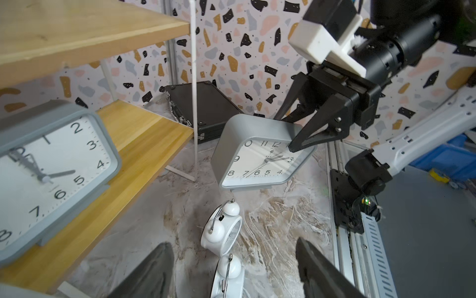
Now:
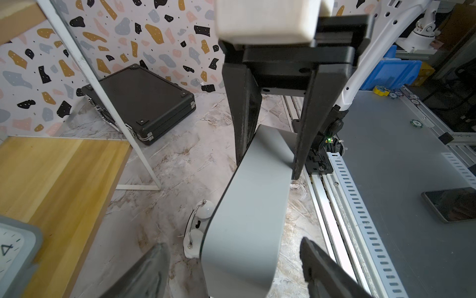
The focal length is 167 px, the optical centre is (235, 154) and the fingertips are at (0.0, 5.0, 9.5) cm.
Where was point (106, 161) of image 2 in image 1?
[172, 137]
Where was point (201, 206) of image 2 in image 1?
[229, 203]
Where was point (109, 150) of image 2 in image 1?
[177, 131]
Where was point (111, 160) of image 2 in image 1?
[176, 138]
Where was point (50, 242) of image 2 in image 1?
[121, 175]
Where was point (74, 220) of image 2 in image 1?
[140, 168]
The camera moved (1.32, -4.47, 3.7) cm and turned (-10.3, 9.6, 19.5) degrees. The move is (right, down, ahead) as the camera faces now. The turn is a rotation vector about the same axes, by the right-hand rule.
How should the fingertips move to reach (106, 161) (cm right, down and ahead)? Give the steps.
Match in image 1: (172, 137)
Lens distortion: small, but non-square pixels can throw off triangulation
Estimated depth ~ 25.4 cm
Right of the camera ~ -19.7 cm
Down from the camera ~ 0.8 cm
Offset = (right, down, depth) - fingertips = (-19.7, 0.8, 25.4) - (0.0, 5.0, 9.5) = (-19.7, -4.2, 15.9) cm
Would the fingertips close on that exact spot? no
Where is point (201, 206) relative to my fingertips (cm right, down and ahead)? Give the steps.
Match in image 1: (229, 203)
Lens distortion: small
Corrected for the turn = (229, 203) rotated by (10.3, -9.6, -19.5) degrees = (213, 176)
Shift in y = 176 - 206 = -30 px
Pixels from centre = 176 - 154 = 22 px
Depth = (focal length * move down - pixels from centre * move ahead) / shift = (167 * (-4.47) - 22 * 3.7) / (-30) = (-746.49 - 81.4) / (-30) = -827.89 / (-30) = 27.6 cm
Right of the camera ~ -5.6 cm
Down from the camera ~ 8.0 cm
Offset = (right, down, depth) - fingertips = (-5.6, 8.0, 27.6) - (0.0, 5.0, 9.5) = (-5.6, 3.0, 18.1) cm
Would the fingertips close on that exact spot? no
